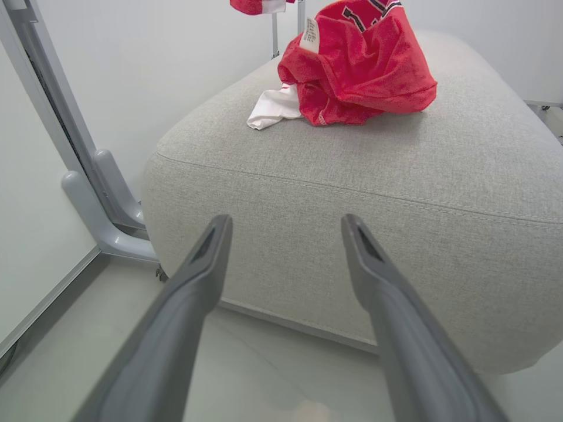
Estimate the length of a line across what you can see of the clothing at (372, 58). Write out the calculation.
Real span ≈ 13.1 cm
Opposite edges: (297, 92), (416, 39)
Apparent span = sqrt((416 - 297)^2 + (92 - 39)^2) = 130 px
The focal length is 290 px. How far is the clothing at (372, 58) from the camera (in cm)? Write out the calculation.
Depth = focal length * real span / apparent span = 290 * 13.1 / 130 = 29.2 cm
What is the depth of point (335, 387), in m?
0.442
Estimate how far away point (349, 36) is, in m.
0.290
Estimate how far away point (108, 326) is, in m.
0.531
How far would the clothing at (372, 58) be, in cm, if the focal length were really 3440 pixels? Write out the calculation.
Depth = focal length * real span / apparent span = 3440 * 13.1 / 130 = 346.6 cm
